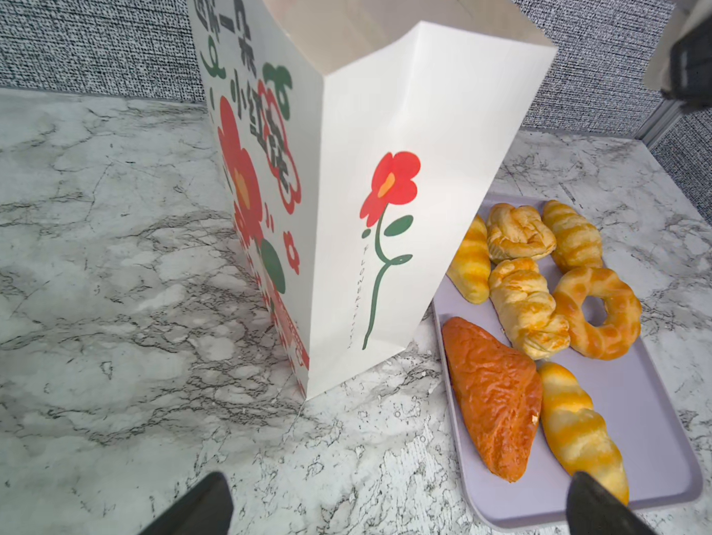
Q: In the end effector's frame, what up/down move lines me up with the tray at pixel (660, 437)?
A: Down: 21.1 centimetres.
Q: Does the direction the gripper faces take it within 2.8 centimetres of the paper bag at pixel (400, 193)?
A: No.
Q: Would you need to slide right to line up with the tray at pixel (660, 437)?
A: Yes.
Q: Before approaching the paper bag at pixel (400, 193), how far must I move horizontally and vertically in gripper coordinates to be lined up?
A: Right: 0.4 centimetres, then up: 5.6 centimetres.
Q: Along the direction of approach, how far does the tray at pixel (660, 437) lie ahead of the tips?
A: 20.6 centimetres.
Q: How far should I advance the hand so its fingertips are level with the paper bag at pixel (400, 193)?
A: 9.7 centimetres.
